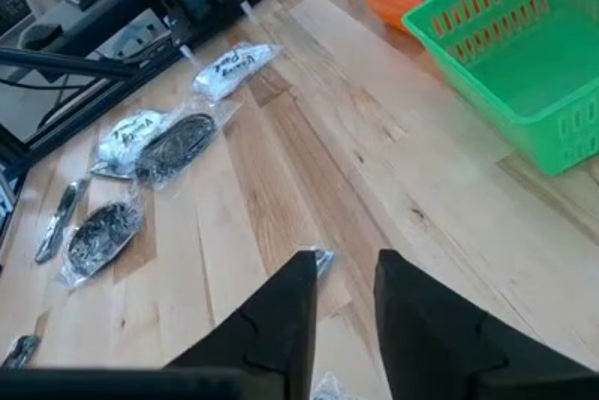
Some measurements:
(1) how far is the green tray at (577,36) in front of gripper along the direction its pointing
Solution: about 23.4 centimeters
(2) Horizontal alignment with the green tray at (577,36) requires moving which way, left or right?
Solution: right
